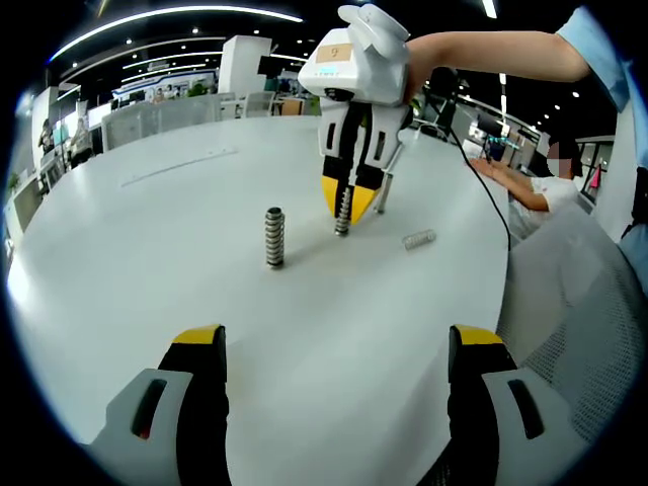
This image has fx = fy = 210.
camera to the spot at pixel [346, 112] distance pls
approx. 17.3 centimeters

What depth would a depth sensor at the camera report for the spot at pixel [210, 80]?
approx. 409.5 centimeters

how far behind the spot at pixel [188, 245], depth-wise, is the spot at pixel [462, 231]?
approx. 11.5 centimeters

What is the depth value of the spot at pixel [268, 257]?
approx. 18.5 centimeters

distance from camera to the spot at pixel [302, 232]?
approx. 24.3 centimeters

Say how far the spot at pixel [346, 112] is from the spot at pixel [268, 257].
approx. 15.0 centimeters

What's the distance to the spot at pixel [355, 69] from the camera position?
approx. 9.9 centimeters

